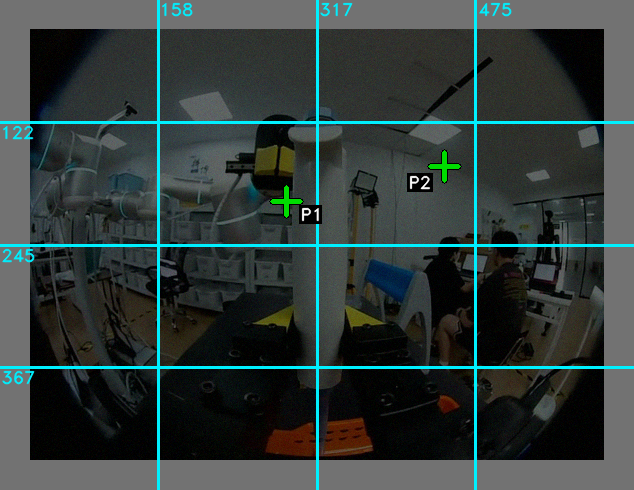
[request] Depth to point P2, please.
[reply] 2.95 metres
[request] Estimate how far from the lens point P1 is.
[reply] 2.52 metres
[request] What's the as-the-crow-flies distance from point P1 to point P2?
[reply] 3.09 metres
